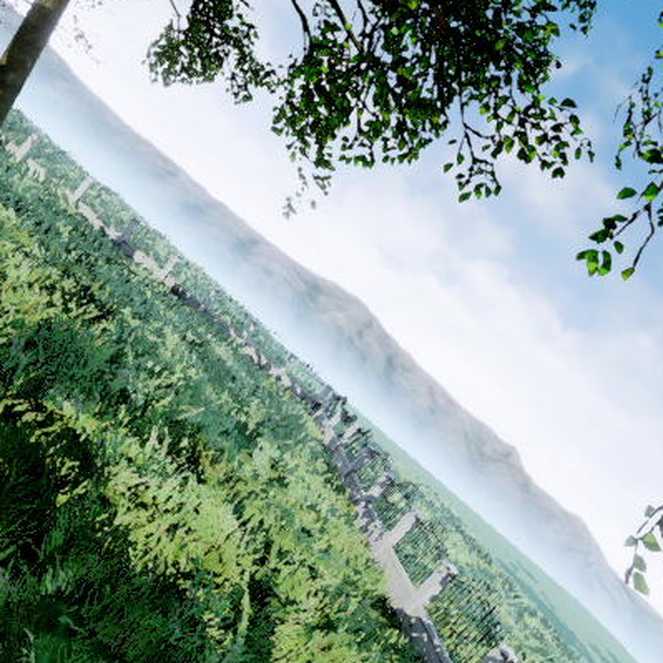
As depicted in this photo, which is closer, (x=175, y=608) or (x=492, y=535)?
(x=175, y=608)

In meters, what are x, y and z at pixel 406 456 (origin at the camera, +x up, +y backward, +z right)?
(-16.70, -68.21, 9.79)

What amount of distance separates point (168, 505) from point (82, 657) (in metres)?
4.39

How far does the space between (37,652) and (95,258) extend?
68.0ft

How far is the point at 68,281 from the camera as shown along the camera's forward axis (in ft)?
53.2

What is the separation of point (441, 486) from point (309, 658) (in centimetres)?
6478

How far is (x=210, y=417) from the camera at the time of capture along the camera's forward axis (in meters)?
14.9

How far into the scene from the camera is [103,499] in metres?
8.83

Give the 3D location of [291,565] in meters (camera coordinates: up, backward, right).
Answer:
(-5.24, -11.21, -0.89)

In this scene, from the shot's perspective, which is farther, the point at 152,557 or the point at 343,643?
the point at 343,643

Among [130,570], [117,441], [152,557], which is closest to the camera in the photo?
[130,570]

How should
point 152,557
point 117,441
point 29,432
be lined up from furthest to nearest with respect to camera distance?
point 117,441, point 29,432, point 152,557

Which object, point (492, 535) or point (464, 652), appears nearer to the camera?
point (464, 652)

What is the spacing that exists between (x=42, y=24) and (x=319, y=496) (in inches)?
834

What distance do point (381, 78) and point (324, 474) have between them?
15.5m

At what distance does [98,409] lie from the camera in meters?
11.1

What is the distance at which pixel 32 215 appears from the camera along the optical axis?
22.0 metres

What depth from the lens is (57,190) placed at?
30261 millimetres

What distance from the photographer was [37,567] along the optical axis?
642 cm

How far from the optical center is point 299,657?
8796 millimetres

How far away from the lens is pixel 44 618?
566cm

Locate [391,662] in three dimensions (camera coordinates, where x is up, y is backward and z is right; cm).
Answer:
(-738, -1093, 133)

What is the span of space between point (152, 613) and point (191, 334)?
20.3 m
